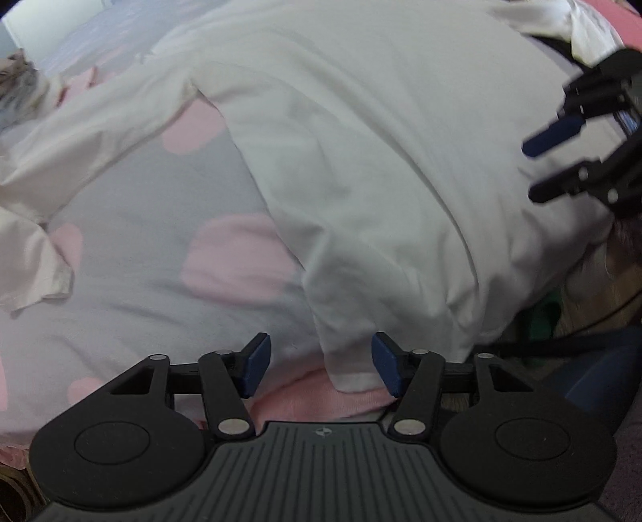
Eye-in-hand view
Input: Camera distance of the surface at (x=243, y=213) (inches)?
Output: 7.4
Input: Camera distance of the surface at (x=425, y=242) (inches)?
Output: 6.9
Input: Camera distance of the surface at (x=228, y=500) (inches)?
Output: 1.5
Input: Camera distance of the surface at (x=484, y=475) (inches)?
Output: 1.6
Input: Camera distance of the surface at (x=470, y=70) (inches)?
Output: 9.7
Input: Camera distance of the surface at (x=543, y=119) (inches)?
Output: 8.7
